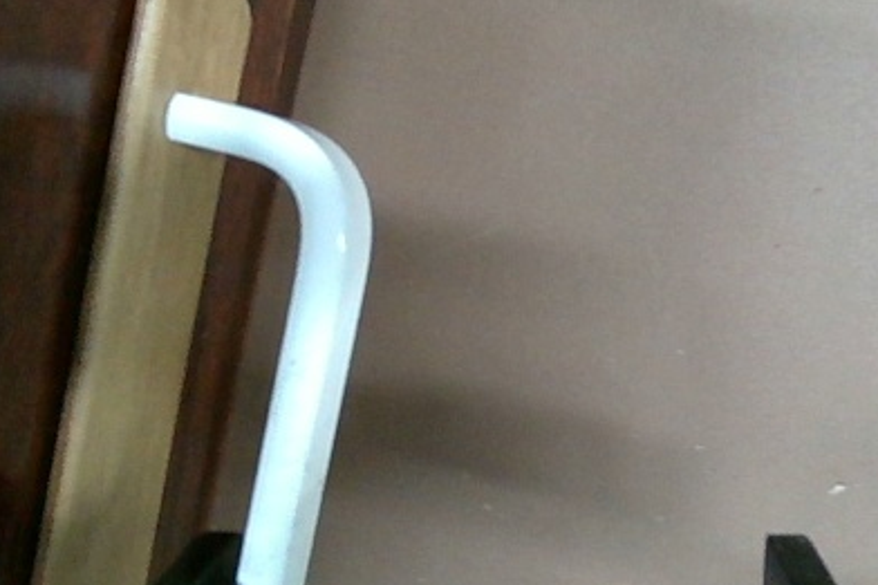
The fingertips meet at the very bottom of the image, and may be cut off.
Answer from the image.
How far are you from the handle at (299, 422)? Measure from the fingertips.
[1] 4.0 in [2] 7.0 in [3] 2.3 in [4] 1.3 in
Answer: 3
